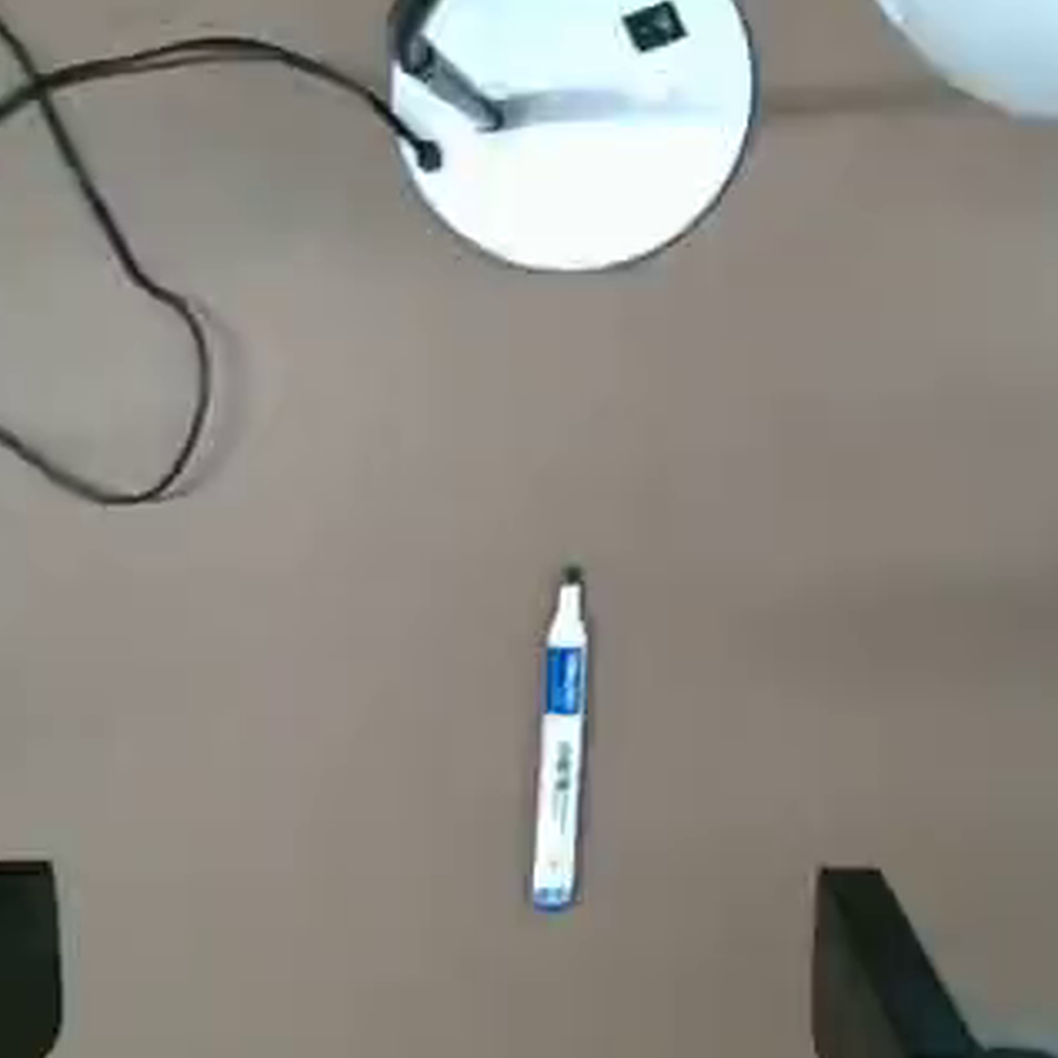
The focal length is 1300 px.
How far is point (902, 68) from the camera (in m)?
0.495
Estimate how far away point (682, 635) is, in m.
0.514
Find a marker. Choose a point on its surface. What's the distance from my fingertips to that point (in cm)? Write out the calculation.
Where the fingertips would meet: at (444, 885), depth ≈ 15.6 cm
Marker: at (562, 722), depth ≈ 51.2 cm
Forward = object depth − fingertip depth = 51.2 − 15.6 = 35.6 cm
Right of the fingertips ≈ 2.8 cm
Down from the fingertips ≈ 5.1 cm
Distance = √(forward² + right² + down²) = √(35.6² + 2.8² + 5.1²) = 36.1 cm
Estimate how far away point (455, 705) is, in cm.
52.5
